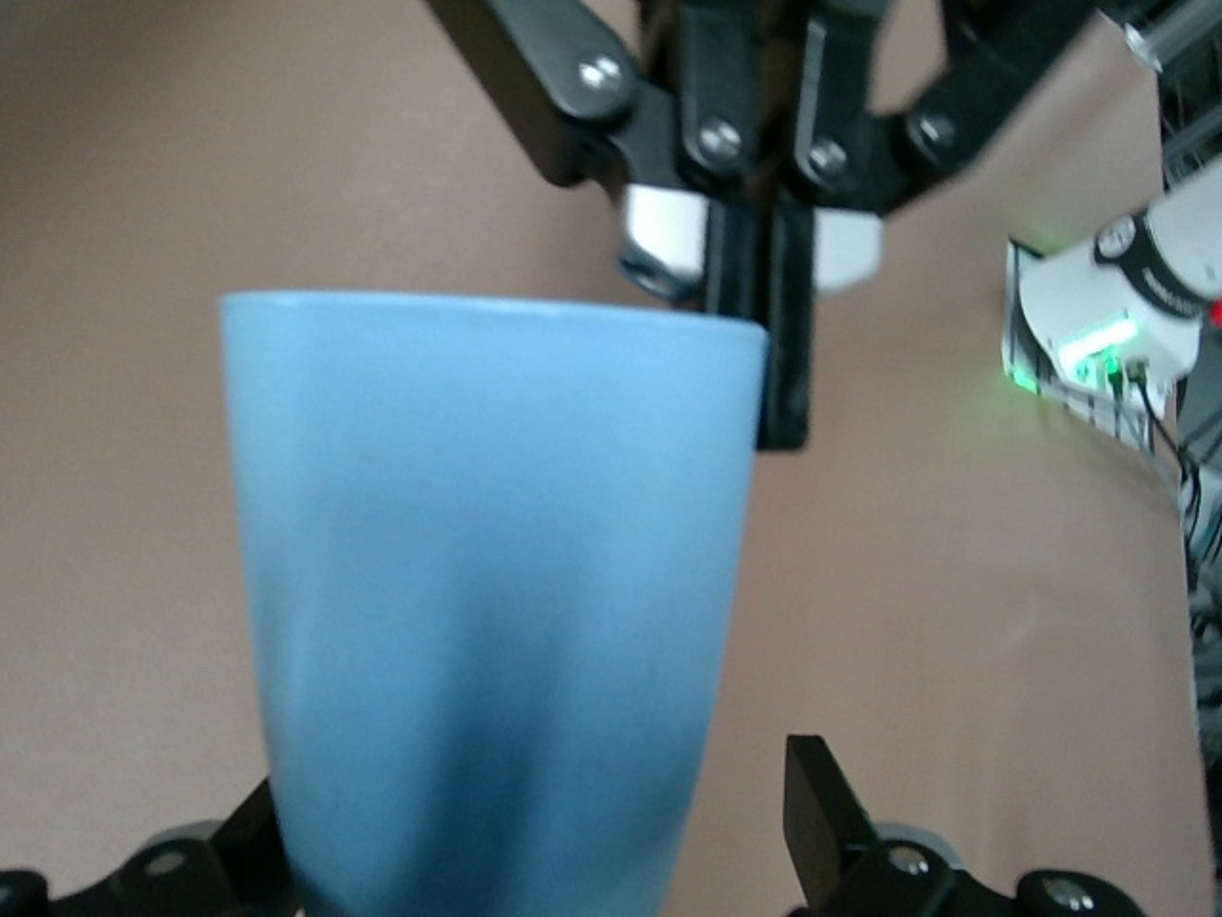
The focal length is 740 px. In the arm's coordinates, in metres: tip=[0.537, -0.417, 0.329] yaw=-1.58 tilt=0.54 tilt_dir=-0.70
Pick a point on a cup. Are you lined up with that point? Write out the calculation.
Cup: at (489, 612)
Where the gripper would land: (570, 746)
Gap right in the picture ≈ -0.034 m
Gap up in the picture ≈ 0.020 m
Picture right, in the arm's axes = (cos(yaw), sin(yaw)) = (cos(-1.58), sin(-1.58)) = (-0.009, -1.000)
Picture up, in the arm's axes = (-sin(yaw), cos(yaw)) = (1.000, -0.009)
Move = gap right × picture right + gap up × picture up = -0.034 × (-0.009, -1.000) + 0.020 × (1.000, -0.009) = (0.020, 0.034) m
New position = tip + move = (0.537, -0.417) + (0.020, 0.034) = (0.557, -0.383) m
Length of the move = √(0.020² + 0.034²) = 0.039 m
Lined up (within 0.02 m)? 0.039 ≥ 0.02, so no
